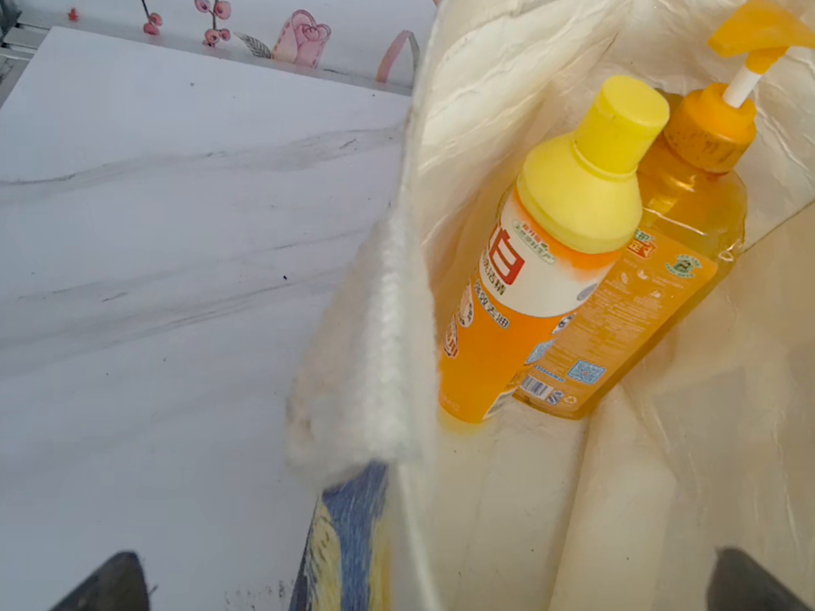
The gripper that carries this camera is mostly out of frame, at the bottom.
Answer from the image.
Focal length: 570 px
Left or right of the gripper: the orange yellow-capped bottle seen at (513, 294)? -> right
Quick one: lateral offset from the jaws to the amber pump bottle seen at (674, 243)? -> 11.2 cm right
How far back from the lens is the orange yellow-capped bottle seen at (513, 294)? -> 25.7 cm
What forward advance puts the fingertips level with the amber pump bottle seen at (674, 243)? -> 17.7 cm
